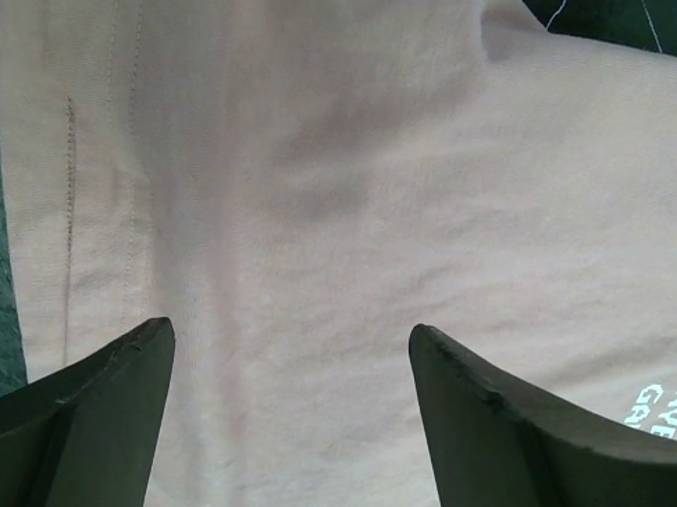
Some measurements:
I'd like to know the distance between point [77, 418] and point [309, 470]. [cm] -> 19.6 centimetres
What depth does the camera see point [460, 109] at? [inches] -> 7.3 inches
